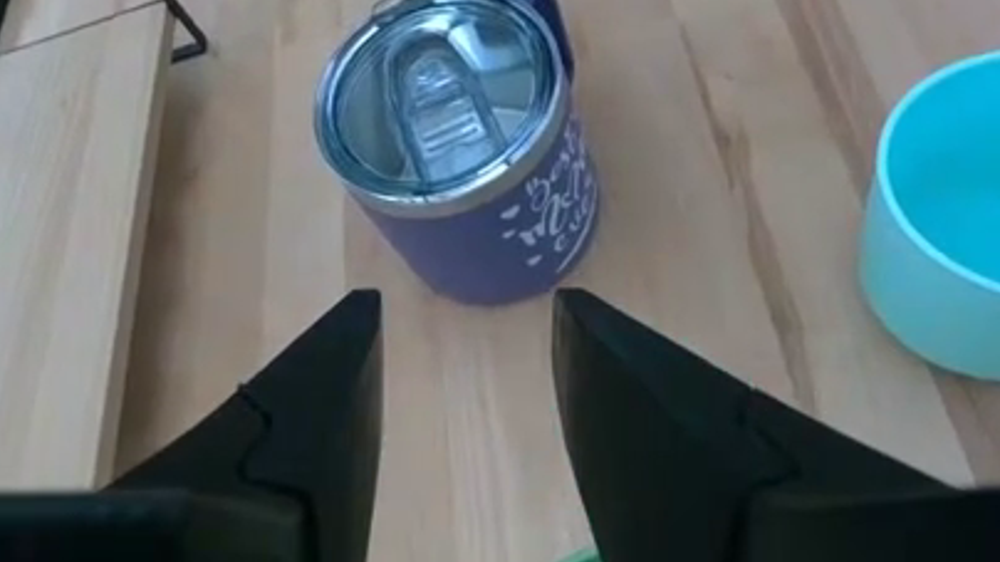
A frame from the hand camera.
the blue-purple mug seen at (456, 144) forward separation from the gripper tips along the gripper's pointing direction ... 18.9 cm.
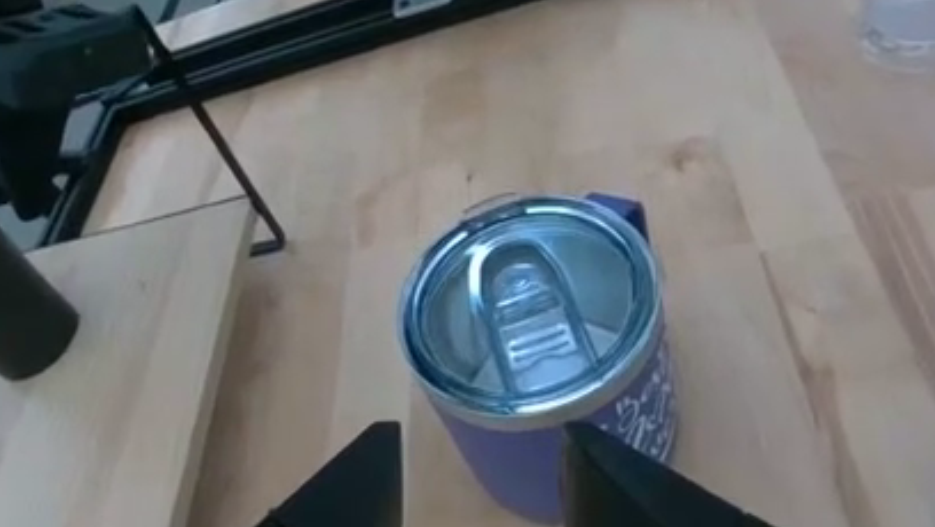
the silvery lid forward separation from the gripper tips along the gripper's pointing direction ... 14.8 cm.
